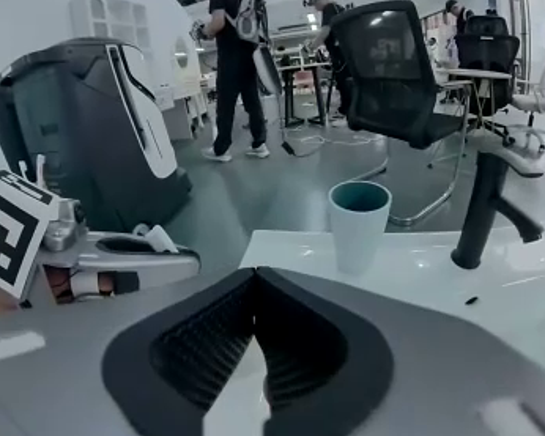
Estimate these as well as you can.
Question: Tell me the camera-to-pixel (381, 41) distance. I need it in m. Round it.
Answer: 0.8 m

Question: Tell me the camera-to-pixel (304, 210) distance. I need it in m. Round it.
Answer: 1.4 m

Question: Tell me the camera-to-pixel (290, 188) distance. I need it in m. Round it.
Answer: 1.6 m

